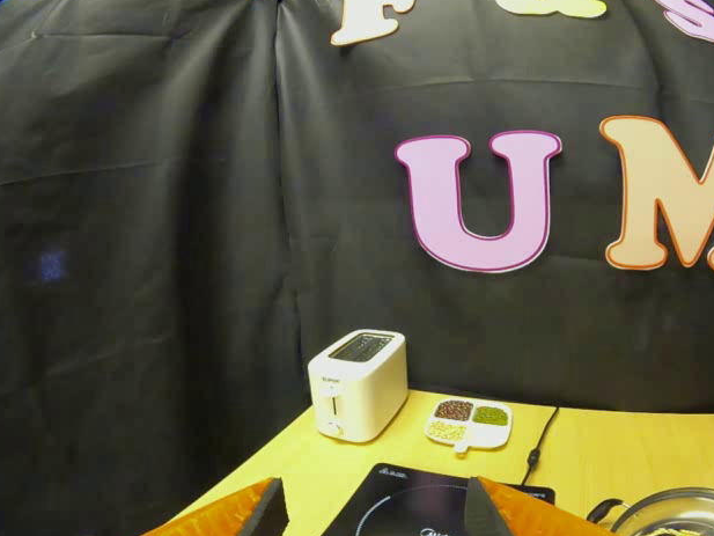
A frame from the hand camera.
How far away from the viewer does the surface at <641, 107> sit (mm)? The surface at <641, 107> sits about 440 mm away.
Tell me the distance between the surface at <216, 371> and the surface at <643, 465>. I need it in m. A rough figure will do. I get 0.82 m.
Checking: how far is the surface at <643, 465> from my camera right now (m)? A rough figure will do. 0.38 m or so.
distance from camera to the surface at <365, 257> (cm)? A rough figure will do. Estimated at 75 cm.
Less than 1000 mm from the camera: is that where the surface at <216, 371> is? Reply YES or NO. YES
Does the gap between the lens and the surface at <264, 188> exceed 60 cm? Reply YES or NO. YES
